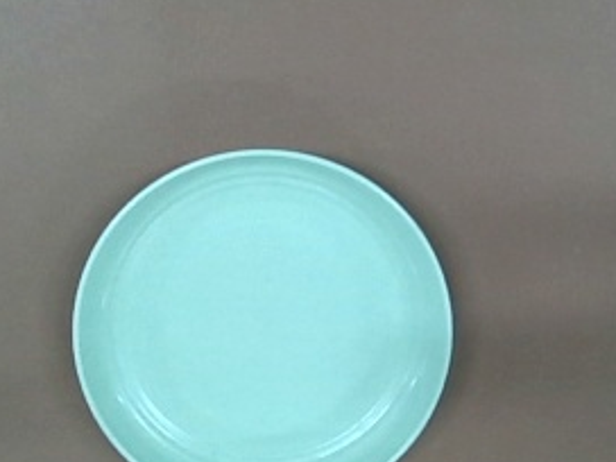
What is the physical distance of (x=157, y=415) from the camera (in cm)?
48.9

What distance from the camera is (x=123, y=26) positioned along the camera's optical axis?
45.8cm

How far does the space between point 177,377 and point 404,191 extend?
16.1 centimetres

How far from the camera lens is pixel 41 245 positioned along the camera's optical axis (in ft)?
1.57

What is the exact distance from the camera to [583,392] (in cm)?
49.2

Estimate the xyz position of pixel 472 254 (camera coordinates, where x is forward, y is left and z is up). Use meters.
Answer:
(0.479, -0.090, -0.013)

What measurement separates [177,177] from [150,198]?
18mm

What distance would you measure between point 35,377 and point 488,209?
265 millimetres

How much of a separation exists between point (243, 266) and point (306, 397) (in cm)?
8.2

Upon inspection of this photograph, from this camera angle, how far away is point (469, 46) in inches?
18.09

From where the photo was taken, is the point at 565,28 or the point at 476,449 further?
the point at 476,449

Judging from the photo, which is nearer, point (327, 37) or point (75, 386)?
point (327, 37)

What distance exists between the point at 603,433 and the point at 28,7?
1.285 ft

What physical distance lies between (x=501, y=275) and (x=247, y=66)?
17.8 centimetres

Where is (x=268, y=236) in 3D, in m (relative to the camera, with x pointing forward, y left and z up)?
(0.474, 0.021, -0.003)

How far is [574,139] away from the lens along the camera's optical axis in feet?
1.53

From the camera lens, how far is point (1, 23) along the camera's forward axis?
458 millimetres

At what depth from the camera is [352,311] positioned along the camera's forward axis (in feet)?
1.58

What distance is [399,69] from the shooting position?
0.46 metres

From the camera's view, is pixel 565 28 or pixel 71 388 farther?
pixel 71 388

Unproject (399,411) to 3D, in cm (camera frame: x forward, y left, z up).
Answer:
(47.9, -5.0, -9.8)
